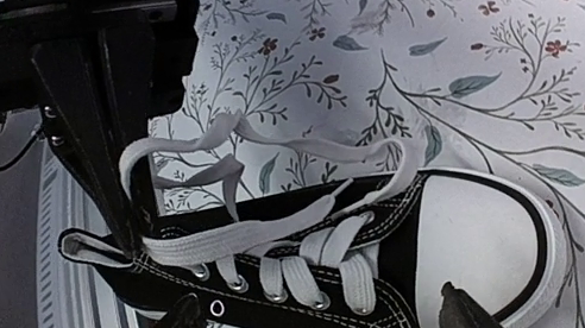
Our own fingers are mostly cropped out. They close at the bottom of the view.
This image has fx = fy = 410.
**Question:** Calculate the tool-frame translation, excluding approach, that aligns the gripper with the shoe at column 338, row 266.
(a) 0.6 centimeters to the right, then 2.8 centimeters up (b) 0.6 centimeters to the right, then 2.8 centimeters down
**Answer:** (b) 0.6 centimeters to the right, then 2.8 centimeters down

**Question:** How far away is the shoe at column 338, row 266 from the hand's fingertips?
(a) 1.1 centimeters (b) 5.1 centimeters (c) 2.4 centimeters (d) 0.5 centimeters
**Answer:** (b) 5.1 centimeters

